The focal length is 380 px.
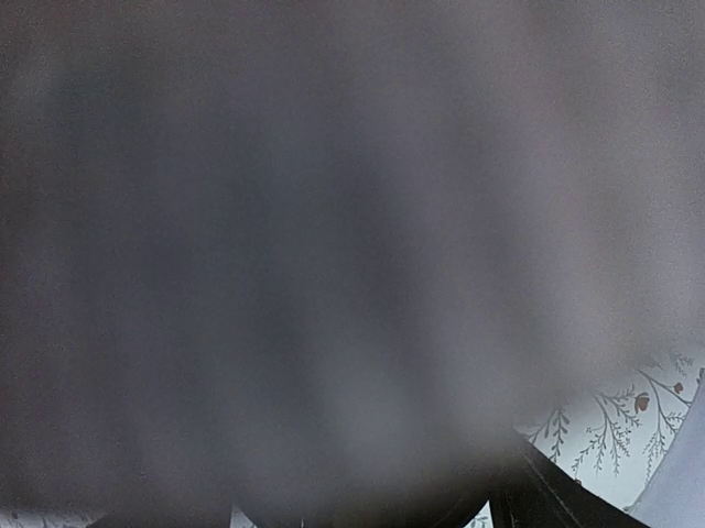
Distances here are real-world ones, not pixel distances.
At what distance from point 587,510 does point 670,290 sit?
0.819 feet

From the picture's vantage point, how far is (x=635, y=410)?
0.650ft

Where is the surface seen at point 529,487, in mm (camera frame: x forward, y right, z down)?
(65, 38, 49)

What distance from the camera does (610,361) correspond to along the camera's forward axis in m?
0.204

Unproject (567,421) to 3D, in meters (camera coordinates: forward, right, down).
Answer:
(0.199, 0.137, 0.103)

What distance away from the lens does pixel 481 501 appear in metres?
0.086

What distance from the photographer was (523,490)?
0.068 m

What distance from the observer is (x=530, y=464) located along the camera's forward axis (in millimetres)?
69

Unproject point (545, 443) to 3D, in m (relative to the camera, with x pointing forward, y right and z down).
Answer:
(0.198, 0.121, 0.116)

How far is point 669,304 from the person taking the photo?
0.208 metres

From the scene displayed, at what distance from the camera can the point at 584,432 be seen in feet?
0.648

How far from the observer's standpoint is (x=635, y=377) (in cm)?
20.1

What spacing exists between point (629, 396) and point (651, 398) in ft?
0.079

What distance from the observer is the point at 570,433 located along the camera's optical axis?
0.649 ft

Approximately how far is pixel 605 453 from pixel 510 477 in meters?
0.197
